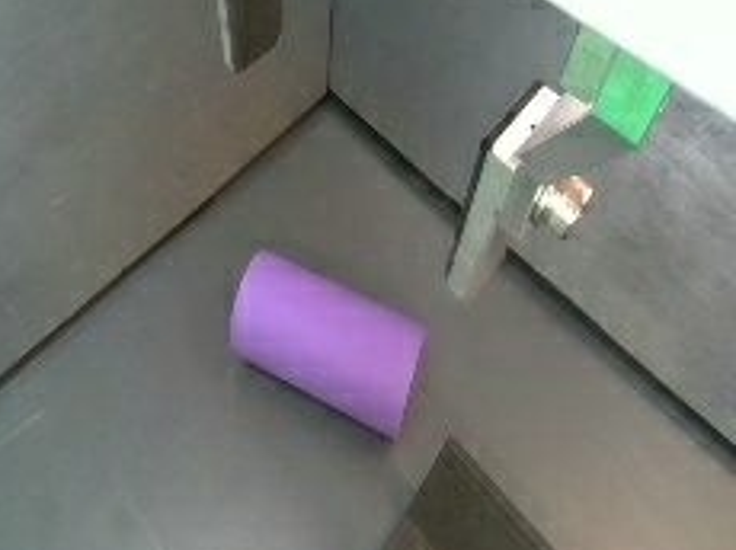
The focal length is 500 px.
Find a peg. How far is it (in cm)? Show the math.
Position in the image: (328, 346)
Edges: (239, 298), (411, 384)
Apparent size = sqrt((411 - 239)^2 + (384 - 298)^2) = 192 px
Physical size ≈ 9.8 cm
Distance = focal length * physical size / apparent size = 500 * 9.8 / 192 = 25.5 cm
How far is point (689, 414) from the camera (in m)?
0.29
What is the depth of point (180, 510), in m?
0.27
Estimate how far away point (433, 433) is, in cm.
28.8
